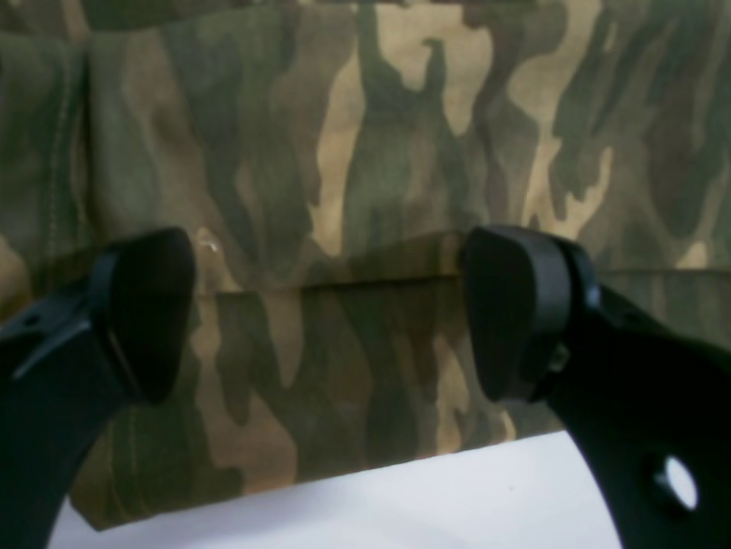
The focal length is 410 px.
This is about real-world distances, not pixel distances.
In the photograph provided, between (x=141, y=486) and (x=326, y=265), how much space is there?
8.6cm

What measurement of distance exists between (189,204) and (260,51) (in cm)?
4.3

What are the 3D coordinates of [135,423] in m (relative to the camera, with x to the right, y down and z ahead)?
(-0.069, 0.044, 0.119)

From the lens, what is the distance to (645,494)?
6.6cm

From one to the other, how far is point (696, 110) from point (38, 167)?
0.585 feet

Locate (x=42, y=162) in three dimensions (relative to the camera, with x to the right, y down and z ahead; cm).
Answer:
(-7.3, -2.5, 8.8)

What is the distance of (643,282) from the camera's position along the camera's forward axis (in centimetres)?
11.7

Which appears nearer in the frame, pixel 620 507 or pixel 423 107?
pixel 620 507

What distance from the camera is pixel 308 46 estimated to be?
0.106 meters

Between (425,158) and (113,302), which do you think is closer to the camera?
(113,302)

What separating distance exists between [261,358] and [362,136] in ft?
0.235

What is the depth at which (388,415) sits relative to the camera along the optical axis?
0.420 ft

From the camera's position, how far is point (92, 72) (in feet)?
0.289

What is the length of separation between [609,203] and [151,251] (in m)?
0.121

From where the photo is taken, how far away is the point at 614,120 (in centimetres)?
12.7

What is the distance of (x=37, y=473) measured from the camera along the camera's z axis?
6.1cm

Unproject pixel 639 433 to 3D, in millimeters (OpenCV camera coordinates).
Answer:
(42, 25, 66)

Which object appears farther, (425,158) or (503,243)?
(425,158)

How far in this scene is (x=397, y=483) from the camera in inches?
5.38

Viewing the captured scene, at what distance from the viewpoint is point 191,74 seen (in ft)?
0.332

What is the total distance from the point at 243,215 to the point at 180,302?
0.110 feet
